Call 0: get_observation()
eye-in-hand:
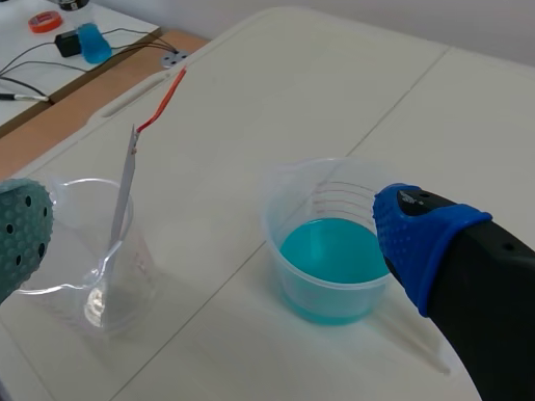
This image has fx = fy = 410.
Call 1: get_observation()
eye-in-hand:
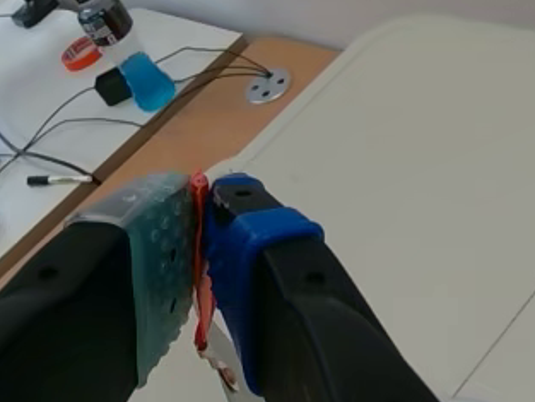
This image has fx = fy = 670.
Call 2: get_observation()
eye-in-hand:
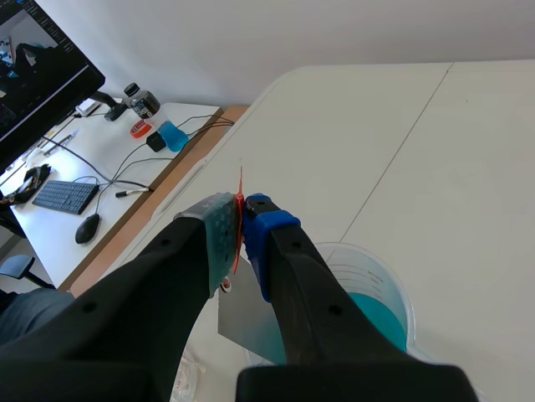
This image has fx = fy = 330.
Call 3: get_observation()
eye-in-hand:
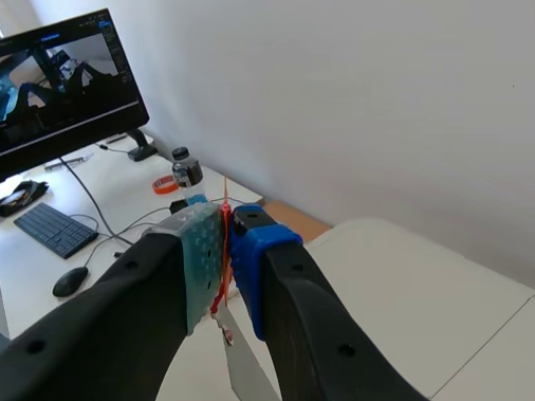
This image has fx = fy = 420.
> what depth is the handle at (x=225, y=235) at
12.8 cm.
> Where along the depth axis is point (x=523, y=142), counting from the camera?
54.3 cm.
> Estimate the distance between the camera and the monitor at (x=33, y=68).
119.9 cm.
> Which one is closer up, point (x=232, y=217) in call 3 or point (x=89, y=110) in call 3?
Point (x=232, y=217) in call 3.
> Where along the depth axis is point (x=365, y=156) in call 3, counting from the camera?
79.6 cm.
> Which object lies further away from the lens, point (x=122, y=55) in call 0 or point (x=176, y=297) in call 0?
Point (x=122, y=55) in call 0.
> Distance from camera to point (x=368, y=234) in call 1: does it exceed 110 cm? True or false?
False.
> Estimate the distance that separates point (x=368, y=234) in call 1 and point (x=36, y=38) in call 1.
122.0 cm.
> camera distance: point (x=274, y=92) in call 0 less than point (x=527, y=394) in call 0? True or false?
False.
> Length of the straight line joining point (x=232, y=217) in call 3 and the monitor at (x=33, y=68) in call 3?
132.5 cm.
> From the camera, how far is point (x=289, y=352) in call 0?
29.0 cm.
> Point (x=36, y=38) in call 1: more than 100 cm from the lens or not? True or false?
True.
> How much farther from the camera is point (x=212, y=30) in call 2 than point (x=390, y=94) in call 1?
28.0 cm.
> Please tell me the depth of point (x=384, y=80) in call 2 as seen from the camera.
42.6 cm.
